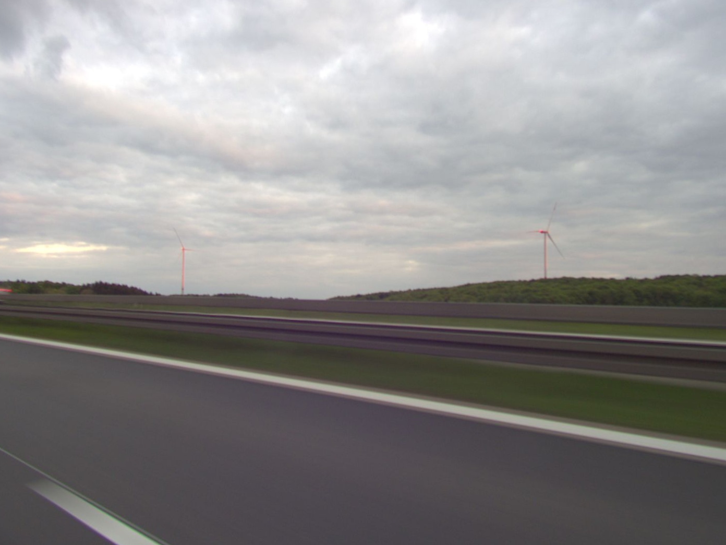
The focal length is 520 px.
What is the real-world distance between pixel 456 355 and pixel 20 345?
1095 cm

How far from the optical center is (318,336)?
849cm

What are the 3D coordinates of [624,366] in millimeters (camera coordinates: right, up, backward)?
(2788, -976, -5834)

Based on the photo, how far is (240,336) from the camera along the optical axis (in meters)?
9.54

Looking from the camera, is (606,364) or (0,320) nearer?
(606,364)

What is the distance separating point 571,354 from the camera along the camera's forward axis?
6.24 m

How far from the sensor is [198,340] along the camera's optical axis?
11553 mm

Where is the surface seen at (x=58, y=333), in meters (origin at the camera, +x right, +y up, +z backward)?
(-8.50, -1.64, -13.86)

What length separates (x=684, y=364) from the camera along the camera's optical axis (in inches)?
220

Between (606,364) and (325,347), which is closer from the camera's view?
(606,364)

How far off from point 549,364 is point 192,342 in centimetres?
779

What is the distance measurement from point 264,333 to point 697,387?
6412mm

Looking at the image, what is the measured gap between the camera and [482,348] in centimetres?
682

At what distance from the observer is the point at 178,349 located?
1081cm

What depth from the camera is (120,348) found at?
437 inches

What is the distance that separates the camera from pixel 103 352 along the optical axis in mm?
10678

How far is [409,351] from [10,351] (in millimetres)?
9392

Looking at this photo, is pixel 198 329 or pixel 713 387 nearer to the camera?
pixel 713 387

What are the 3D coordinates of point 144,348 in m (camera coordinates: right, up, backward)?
(-4.77, -1.61, -10.97)

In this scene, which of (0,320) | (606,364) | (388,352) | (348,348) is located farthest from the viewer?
(0,320)

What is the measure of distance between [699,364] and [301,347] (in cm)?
629

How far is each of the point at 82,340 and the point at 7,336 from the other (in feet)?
11.3

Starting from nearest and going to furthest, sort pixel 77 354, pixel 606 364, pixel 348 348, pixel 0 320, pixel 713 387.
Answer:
pixel 606 364 → pixel 713 387 → pixel 348 348 → pixel 77 354 → pixel 0 320
